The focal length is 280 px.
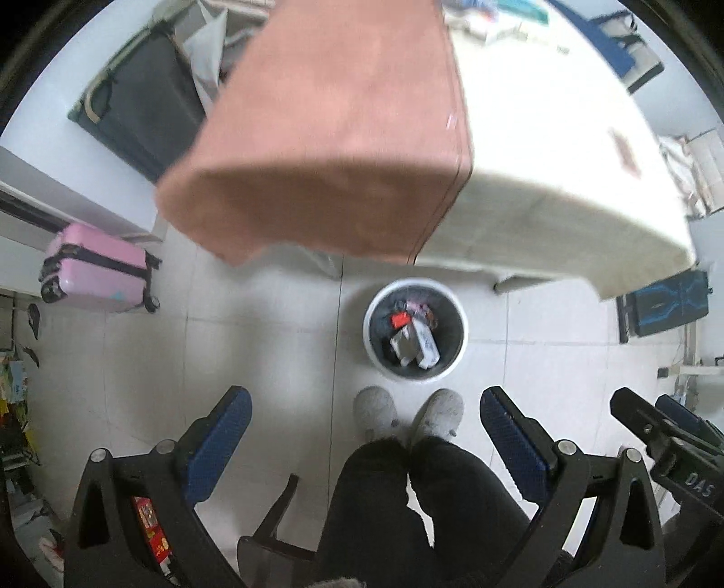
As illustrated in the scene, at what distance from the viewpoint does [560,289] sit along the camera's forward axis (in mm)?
878

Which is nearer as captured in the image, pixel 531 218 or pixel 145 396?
pixel 531 218

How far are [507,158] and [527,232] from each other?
0.404ft

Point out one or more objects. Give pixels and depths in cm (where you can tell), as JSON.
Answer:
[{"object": "red packet", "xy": [399, 320], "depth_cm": 71.9}, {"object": "brown cloth", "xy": [326, 127], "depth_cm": 19.3}, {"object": "pink suitcase", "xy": [97, 269]}, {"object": "white carton", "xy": [426, 343], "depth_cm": 65.8}, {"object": "round white trash bin", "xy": [378, 362], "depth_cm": 61.1}, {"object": "cream cloth", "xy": [543, 136], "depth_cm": 19.0}]

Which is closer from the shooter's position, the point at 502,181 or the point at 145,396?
the point at 502,181

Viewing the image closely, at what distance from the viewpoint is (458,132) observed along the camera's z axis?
0.19 metres

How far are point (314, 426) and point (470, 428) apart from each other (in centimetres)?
52.5

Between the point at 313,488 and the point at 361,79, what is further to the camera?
the point at 313,488

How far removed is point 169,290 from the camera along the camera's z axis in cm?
88.1

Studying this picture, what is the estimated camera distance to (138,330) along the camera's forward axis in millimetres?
863

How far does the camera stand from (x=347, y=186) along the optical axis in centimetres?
23.1

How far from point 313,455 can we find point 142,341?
81.5cm

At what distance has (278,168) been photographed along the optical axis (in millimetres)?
203

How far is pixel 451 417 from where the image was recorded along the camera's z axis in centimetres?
78.1

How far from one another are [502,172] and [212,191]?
265 mm

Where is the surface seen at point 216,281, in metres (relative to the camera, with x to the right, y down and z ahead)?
(-0.522, -0.090, 0.884)

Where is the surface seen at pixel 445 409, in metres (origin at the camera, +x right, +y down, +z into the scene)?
(0.249, 0.315, 0.787)

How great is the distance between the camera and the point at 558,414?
0.83m
